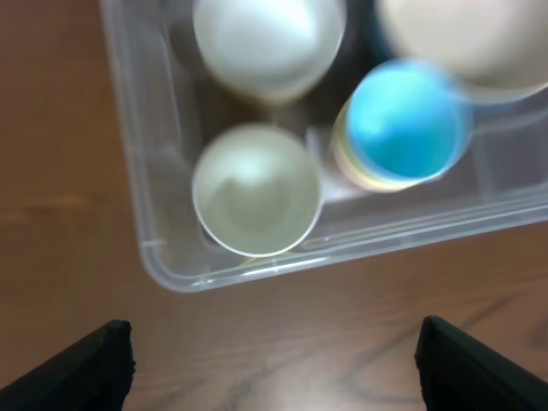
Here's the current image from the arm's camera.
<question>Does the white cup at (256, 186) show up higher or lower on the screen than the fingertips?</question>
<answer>In the camera image, the white cup at (256, 186) appears higher than the fingertips.</answer>
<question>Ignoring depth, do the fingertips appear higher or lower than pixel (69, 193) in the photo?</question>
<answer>The fingertips are lower in the photo.</answer>
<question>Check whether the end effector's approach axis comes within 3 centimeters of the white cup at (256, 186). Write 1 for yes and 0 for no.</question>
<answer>1</answer>
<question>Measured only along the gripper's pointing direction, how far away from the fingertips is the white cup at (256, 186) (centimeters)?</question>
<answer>Around 13.2 centimeters forward.</answer>
